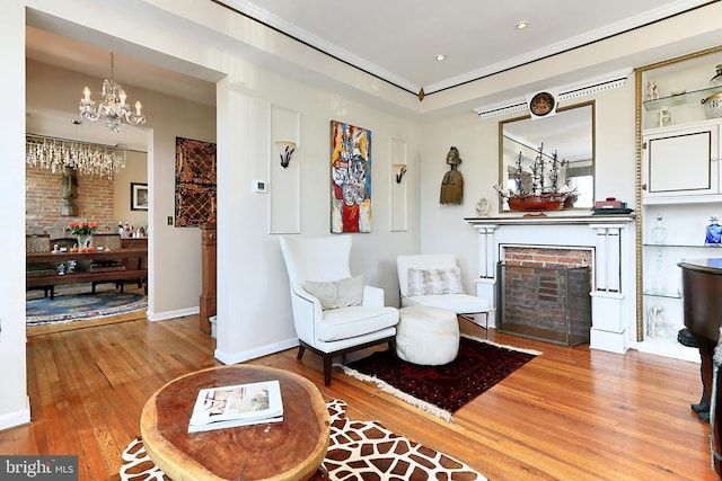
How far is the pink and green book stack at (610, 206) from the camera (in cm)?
339.1
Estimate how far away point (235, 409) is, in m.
1.411
